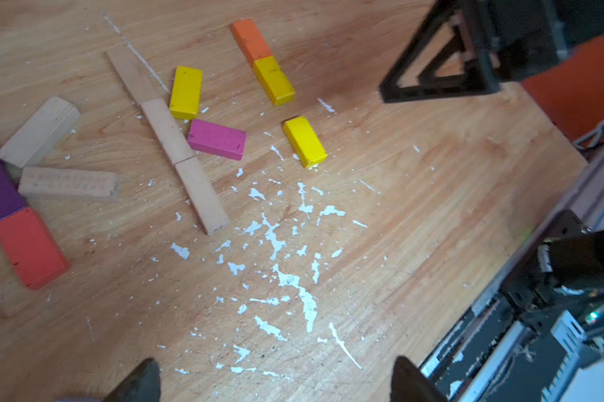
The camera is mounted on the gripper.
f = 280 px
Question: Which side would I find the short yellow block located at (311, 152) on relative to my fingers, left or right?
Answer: right

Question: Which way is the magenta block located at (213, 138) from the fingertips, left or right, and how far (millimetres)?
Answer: left by 67

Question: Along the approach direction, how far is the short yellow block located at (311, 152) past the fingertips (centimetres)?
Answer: 26.5

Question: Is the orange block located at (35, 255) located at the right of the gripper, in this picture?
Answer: no

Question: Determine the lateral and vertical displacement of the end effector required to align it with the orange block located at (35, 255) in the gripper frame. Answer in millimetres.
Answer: left by 199, down by 46

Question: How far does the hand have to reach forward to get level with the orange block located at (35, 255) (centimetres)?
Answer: 13.0

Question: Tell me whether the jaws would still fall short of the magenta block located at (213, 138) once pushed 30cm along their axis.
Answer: no

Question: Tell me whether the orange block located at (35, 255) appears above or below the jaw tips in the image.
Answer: above

